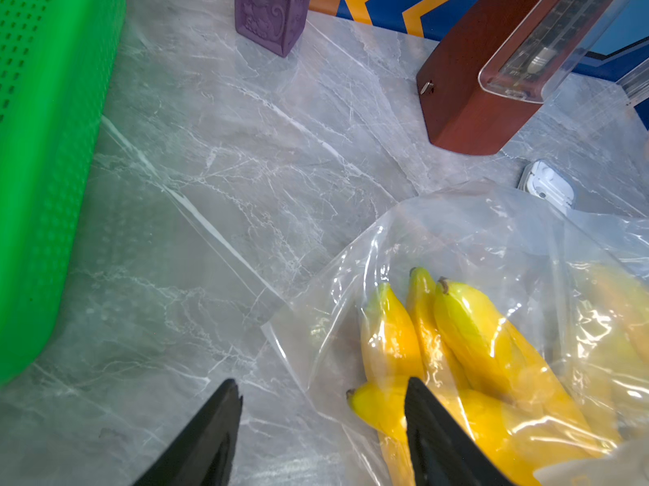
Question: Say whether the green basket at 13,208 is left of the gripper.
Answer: yes

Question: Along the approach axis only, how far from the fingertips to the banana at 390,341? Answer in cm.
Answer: 5.5

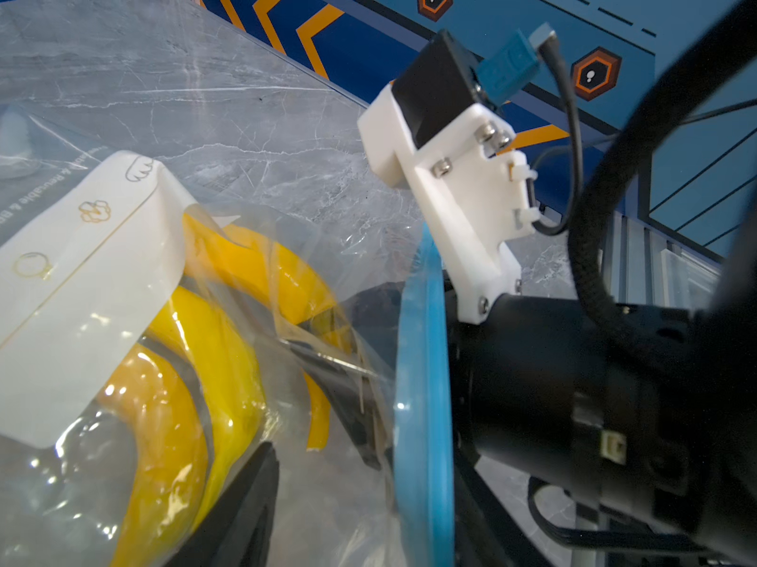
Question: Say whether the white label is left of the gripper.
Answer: yes

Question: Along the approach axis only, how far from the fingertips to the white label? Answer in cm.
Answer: 4.1

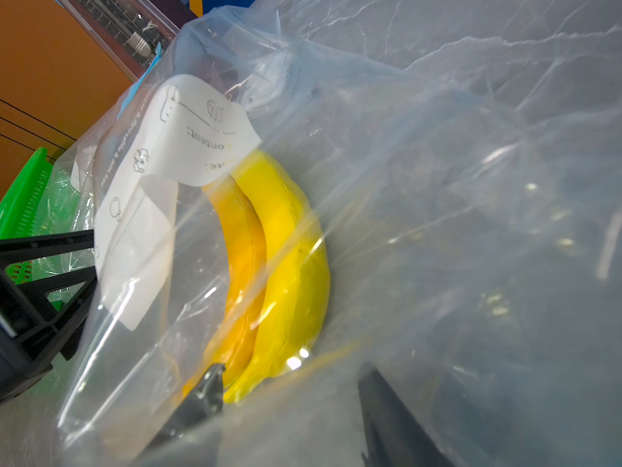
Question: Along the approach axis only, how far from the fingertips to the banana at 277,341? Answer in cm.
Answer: 2.9

